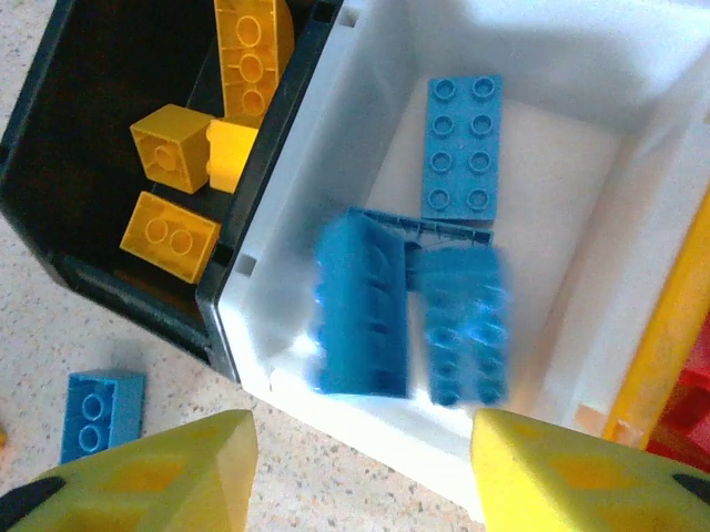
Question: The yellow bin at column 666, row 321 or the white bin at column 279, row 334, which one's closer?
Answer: The yellow bin

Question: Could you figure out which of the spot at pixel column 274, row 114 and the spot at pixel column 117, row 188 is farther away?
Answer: The spot at pixel column 117, row 188

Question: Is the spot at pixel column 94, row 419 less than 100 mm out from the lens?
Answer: No

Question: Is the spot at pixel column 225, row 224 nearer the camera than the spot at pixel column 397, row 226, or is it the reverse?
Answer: The spot at pixel column 225, row 224

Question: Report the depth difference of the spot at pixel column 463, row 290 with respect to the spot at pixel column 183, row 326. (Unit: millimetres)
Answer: -34 mm

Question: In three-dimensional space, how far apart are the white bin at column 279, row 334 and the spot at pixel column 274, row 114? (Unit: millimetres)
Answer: 84 mm

